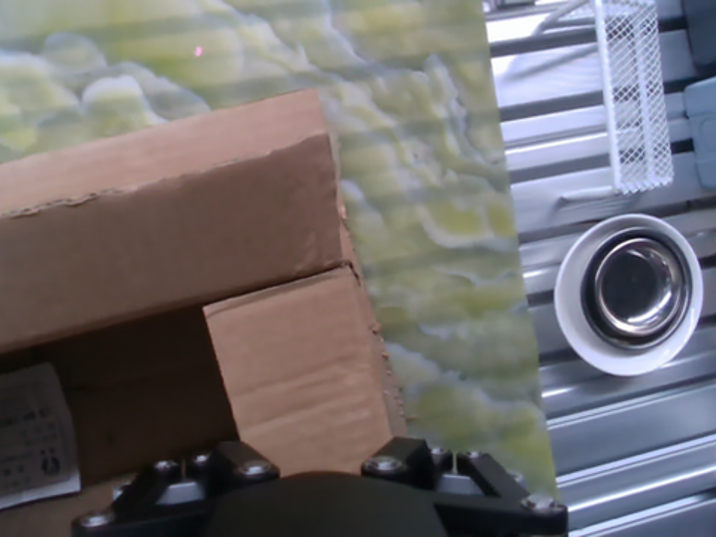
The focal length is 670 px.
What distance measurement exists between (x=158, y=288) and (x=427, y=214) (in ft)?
0.790

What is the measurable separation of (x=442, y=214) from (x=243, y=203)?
0.788 feet

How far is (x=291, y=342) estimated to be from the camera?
0.226m

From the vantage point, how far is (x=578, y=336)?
1.402ft

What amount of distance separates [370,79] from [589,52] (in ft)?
0.478

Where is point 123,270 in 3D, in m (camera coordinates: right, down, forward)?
(-0.069, 0.001, 0.197)

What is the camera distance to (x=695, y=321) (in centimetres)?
43.8

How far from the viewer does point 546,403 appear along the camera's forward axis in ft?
1.463

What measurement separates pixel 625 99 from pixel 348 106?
17.5 centimetres

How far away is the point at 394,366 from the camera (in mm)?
419

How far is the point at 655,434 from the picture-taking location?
18.34 inches

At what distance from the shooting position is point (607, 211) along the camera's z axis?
1.463ft

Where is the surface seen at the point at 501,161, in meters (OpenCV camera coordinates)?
(0.090, -0.067, 0.426)

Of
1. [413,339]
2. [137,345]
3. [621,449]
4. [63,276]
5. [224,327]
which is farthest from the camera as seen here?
[621,449]

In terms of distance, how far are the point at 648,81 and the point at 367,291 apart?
0.221 m

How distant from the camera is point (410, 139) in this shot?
41.2cm

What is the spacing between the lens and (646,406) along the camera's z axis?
0.463 meters

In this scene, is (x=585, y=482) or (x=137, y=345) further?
(x=585, y=482)

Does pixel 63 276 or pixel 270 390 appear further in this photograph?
pixel 270 390

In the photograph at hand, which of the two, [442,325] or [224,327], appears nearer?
[224,327]

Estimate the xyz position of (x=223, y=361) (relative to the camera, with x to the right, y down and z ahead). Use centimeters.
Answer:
(-4.4, 3.1, 22.0)

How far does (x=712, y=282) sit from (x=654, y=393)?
84 mm

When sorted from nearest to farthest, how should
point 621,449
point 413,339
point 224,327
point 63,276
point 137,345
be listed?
point 63,276, point 224,327, point 137,345, point 413,339, point 621,449
